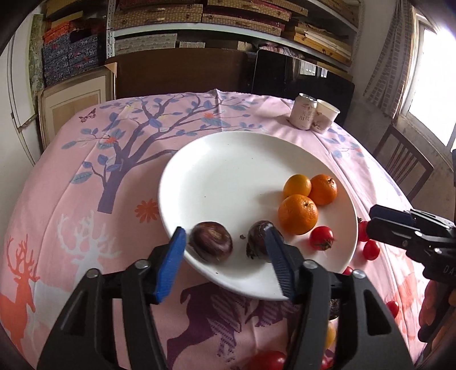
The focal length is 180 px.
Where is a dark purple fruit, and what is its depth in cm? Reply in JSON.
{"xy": [209, 239], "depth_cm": 15.2}
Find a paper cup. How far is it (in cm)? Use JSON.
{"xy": [327, 113], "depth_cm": 38.5}
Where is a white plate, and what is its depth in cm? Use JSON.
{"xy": [228, 179], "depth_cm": 24.4}
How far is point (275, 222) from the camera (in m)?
0.204
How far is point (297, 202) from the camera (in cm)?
17.6
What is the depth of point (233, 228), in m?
0.191
